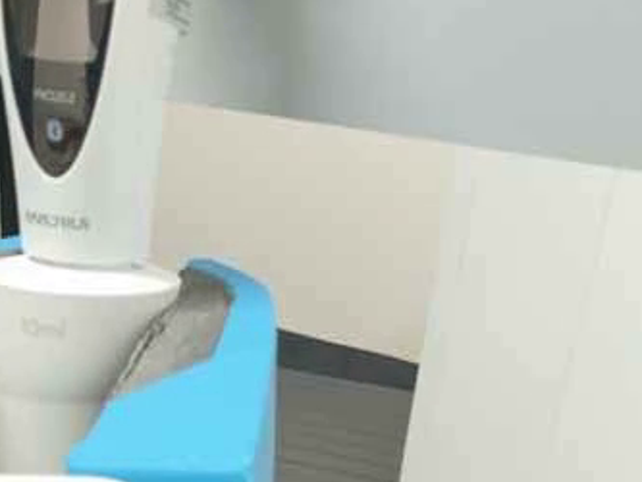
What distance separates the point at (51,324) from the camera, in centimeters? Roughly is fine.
Roughly 11 centimeters.
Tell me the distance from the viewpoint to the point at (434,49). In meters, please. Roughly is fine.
Roughly 0.19 meters.
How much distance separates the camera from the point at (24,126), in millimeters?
Roughly 110 millimeters.
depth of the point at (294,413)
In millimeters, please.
Roughly 686 millimeters.
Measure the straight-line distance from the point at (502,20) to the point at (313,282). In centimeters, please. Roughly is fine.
Roughly 92 centimeters.
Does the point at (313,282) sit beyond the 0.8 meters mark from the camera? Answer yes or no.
Yes.
